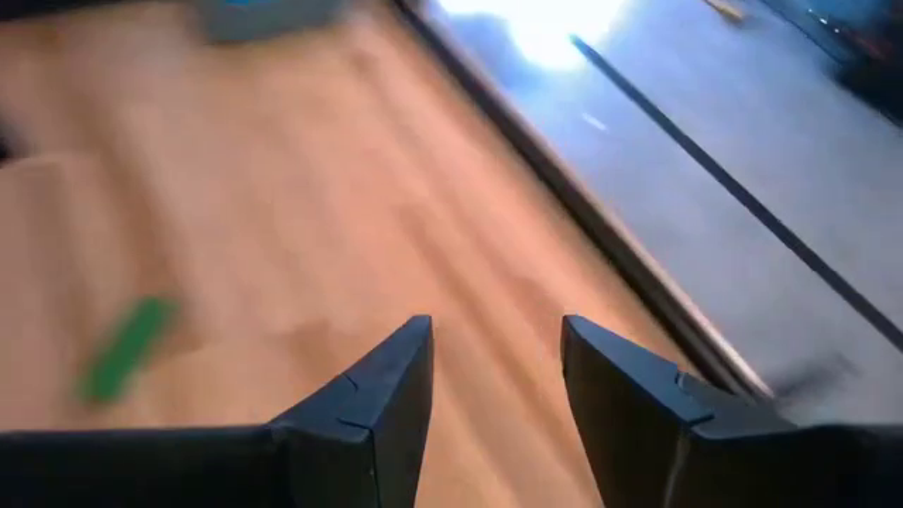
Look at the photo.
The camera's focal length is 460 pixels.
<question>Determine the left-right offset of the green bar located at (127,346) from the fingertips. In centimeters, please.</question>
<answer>Roughly 24.5 centimetres left for the green bar located at (127,346).</answer>
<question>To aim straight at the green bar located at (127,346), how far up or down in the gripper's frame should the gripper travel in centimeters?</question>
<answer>It's 11.7 centimetres down.</answer>
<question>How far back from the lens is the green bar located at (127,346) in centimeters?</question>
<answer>Around 32.0 centimetres.</answer>
